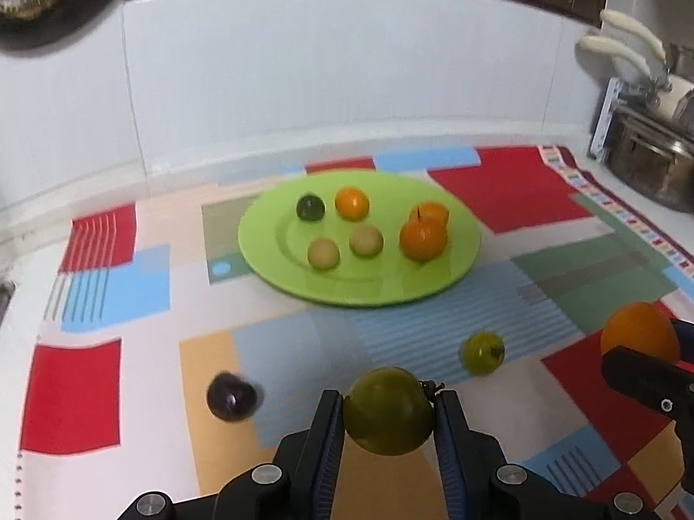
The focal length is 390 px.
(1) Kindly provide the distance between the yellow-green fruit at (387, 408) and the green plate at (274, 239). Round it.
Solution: 10 inches.
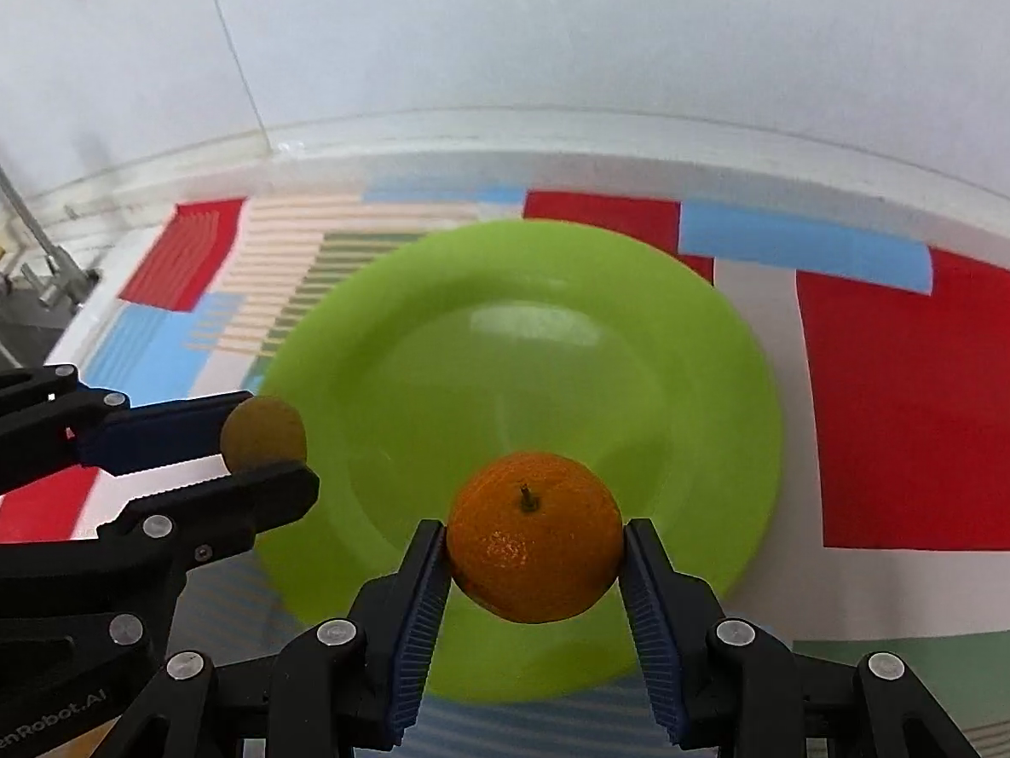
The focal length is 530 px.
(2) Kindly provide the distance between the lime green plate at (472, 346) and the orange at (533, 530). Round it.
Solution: 6 inches.
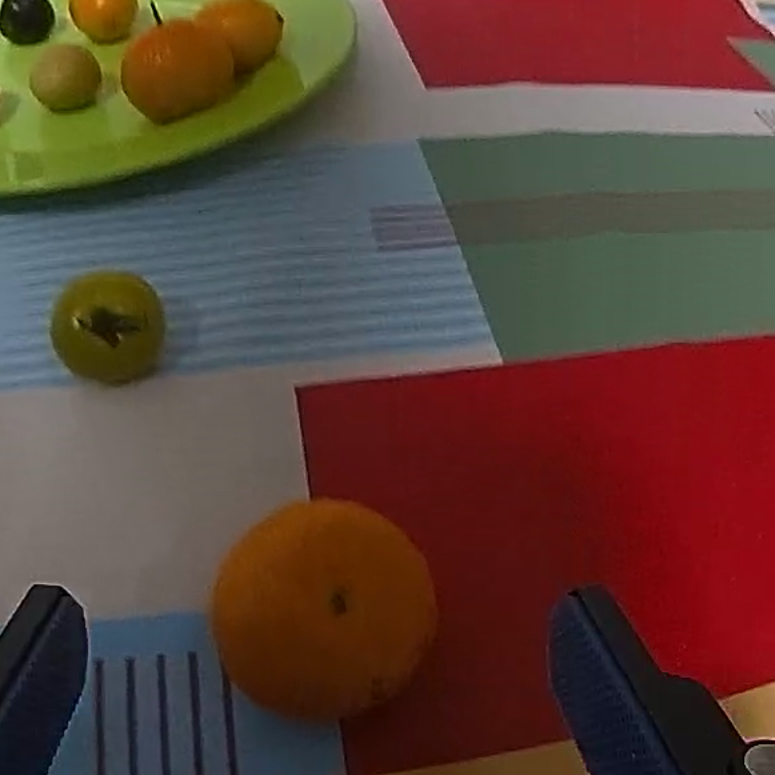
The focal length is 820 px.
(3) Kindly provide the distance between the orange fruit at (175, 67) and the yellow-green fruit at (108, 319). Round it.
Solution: 5 inches.
